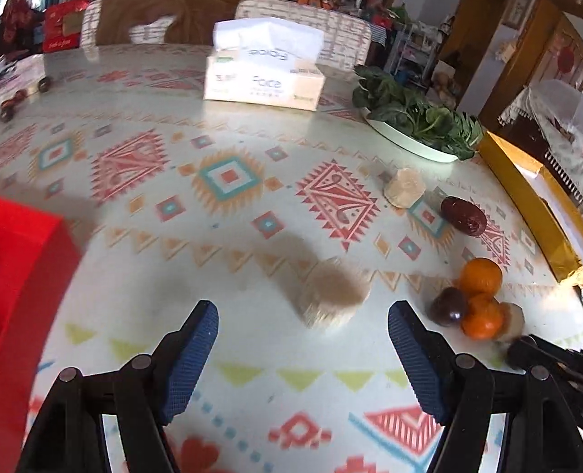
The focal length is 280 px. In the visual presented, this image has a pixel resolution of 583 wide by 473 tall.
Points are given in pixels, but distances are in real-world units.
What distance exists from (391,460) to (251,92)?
35.5cm

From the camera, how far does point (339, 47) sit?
68.9 cm

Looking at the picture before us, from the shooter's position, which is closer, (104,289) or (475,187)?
(104,289)

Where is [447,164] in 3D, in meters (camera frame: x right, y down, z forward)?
(0.217, -0.099, 0.337)

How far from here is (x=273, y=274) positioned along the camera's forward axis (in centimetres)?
17.0

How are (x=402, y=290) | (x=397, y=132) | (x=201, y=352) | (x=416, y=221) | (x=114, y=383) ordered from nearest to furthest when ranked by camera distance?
1. (x=114, y=383)
2. (x=201, y=352)
3. (x=402, y=290)
4. (x=416, y=221)
5. (x=397, y=132)

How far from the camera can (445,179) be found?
12.01 inches

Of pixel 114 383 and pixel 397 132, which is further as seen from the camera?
pixel 397 132

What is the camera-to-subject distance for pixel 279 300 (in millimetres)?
159

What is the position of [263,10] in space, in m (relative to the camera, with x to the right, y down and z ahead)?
(-0.086, -0.628, 0.591)

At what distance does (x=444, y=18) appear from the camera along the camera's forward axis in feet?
8.522

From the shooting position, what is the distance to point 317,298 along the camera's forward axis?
0.433 ft

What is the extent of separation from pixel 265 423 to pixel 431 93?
12.529 ft

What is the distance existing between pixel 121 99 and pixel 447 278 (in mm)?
399

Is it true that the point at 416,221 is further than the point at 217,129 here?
No

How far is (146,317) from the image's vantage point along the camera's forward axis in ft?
0.434

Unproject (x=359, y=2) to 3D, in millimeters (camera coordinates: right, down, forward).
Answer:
(670, -2412, 2063)

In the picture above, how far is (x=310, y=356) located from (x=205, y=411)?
6.3 cm

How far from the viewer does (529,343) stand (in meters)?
0.139

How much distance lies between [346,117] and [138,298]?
1.071ft

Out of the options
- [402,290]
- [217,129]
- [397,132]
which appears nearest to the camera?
[402,290]

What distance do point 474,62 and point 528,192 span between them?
3.213 metres

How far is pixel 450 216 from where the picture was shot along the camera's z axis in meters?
0.239
